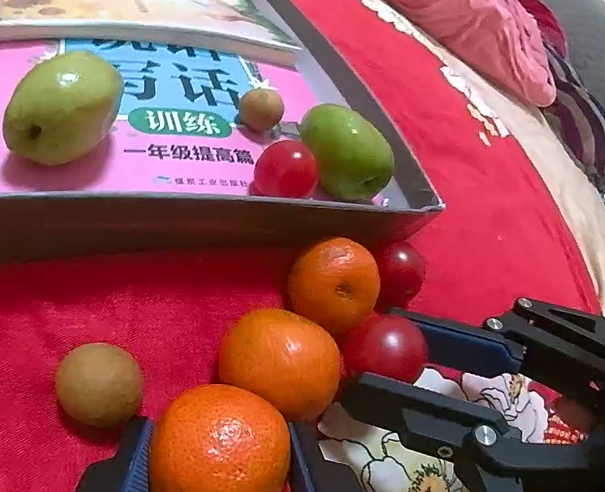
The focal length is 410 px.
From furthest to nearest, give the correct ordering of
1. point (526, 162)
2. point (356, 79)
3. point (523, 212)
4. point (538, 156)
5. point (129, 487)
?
point (538, 156) > point (526, 162) > point (523, 212) > point (356, 79) > point (129, 487)

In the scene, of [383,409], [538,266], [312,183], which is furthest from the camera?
[538,266]

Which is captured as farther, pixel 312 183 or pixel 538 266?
pixel 538 266

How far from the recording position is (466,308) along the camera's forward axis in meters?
0.223

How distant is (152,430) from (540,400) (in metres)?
0.253

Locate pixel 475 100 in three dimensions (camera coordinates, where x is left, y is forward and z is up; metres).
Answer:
(-0.218, 0.452, 0.185)

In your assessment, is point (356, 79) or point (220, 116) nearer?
point (220, 116)

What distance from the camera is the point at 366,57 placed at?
357 mm

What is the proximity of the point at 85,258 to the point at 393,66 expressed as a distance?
35.5cm

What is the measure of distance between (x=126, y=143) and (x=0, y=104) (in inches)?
2.54

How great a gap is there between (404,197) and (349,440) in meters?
0.134

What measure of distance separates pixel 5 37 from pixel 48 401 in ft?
0.642

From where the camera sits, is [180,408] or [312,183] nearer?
[180,408]

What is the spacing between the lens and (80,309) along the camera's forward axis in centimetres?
11.6

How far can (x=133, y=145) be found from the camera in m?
0.160

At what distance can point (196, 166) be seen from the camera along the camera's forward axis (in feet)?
0.562

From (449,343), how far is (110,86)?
157 mm

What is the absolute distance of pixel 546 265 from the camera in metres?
0.326

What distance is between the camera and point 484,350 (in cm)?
14.1

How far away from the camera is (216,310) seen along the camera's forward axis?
0.144 meters

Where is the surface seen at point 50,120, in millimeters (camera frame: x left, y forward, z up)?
(80, 112, 46)

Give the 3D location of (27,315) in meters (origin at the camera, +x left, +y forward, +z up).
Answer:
(0.086, 0.105, -0.019)

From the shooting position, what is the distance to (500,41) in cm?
67.1
